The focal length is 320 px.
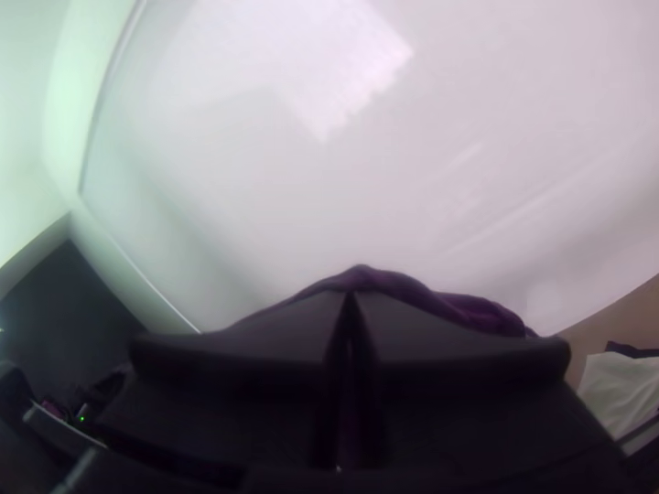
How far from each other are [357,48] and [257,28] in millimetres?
208

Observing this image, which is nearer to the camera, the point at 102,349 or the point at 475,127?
the point at 475,127

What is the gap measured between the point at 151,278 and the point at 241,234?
629mm

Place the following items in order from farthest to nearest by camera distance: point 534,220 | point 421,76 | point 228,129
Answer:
point 228,129 > point 534,220 > point 421,76

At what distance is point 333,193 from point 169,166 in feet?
1.571

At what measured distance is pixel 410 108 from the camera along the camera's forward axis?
1.644 ft

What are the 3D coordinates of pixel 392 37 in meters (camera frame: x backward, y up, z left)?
(-0.438, 0.351, -0.102)

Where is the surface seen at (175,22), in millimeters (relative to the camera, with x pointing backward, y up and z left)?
(-522, 500, 373)

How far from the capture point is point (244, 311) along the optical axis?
1008 mm

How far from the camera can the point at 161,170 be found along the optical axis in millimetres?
790

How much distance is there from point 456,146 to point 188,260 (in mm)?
862

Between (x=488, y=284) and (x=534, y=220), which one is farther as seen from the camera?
(x=488, y=284)

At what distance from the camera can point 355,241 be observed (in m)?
0.703

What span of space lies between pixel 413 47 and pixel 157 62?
610 millimetres

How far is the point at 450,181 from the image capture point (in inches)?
21.83

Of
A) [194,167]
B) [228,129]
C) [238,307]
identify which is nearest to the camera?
[228,129]

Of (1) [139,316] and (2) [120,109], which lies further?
(1) [139,316]

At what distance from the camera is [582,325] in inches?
18.94

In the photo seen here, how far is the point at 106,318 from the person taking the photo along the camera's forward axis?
145.3cm

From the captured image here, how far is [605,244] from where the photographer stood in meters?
0.497

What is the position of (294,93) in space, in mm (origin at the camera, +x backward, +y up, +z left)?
(-552, 292, 72)

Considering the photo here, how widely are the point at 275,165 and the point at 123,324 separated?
5.026 ft

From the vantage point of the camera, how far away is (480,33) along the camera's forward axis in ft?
1.259
